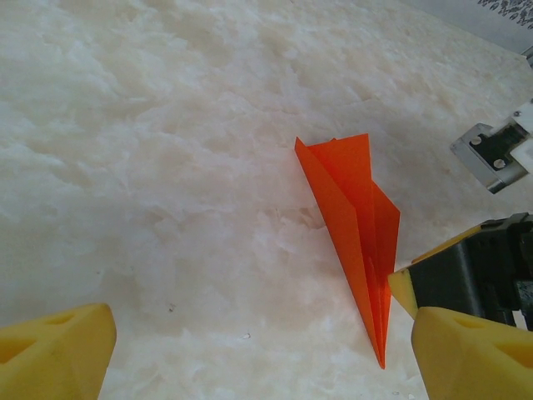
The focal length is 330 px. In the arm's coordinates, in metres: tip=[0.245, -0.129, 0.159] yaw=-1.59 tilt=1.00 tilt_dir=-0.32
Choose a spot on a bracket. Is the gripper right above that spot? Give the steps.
Bracket: at (491, 153)
Spot straight below the gripper: (168, 348)
Gap right in the picture ~ 0.147 m
Gap up in the picture ~ 0.102 m
Picture right, in the arm's axes = (cos(yaw), sin(yaw)) = (cos(-1.59), sin(-1.59)) = (-0.019, -1.000)
Picture up, in the arm's axes = (-sin(yaw), cos(yaw)) = (1.000, -0.019)
Move = gap right * picture right + gap up * picture up = 0.147 * (-0.019, -1.000) + 0.102 * (1.000, -0.019) = (0.099, -0.149) m
Goal = tip + move = (0.245, -0.129) + (0.099, -0.149) = (0.344, -0.278) m
Distance to move = sqrt(0.099**2 + (-0.149)**2) = 0.179 m
Lined up (within 0.02 m)? 0.179 >= 0.02, so no
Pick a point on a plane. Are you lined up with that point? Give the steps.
Plane: at (358, 226)
Spot straight below the gripper: (168, 348)
Gap right in the picture ~ 0.145 m
Gap up in the picture ~ 0.101 m
Picture right, in the arm's axes = (cos(yaw), sin(yaw)) = (cos(-1.59), sin(-1.59)) = (-0.019, -1.000)
Picture up, in the arm's axes = (-sin(yaw), cos(yaw)) = (1.000, -0.019)
Move = gap right * picture right + gap up * picture up = 0.145 * (-0.019, -1.000) + 0.101 * (1.000, -0.019) = (0.098, -0.147) m
Goal = tip + move = (0.245, -0.129) + (0.098, -0.147) = (0.343, -0.276) m
Distance to move = sqrt(0.098**2 + (-0.147)**2) = 0.177 m
Lined up (within 0.02 m)? 0.177 >= 0.02, so no
